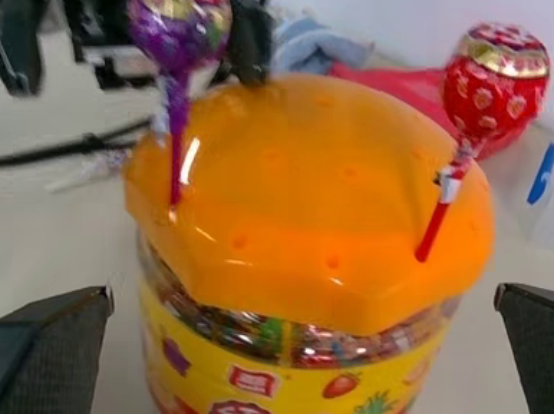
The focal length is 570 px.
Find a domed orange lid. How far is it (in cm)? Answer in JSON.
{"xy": [302, 201], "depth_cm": 17.0}
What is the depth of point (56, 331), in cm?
7.8
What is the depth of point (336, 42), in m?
0.704
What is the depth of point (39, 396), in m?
0.071
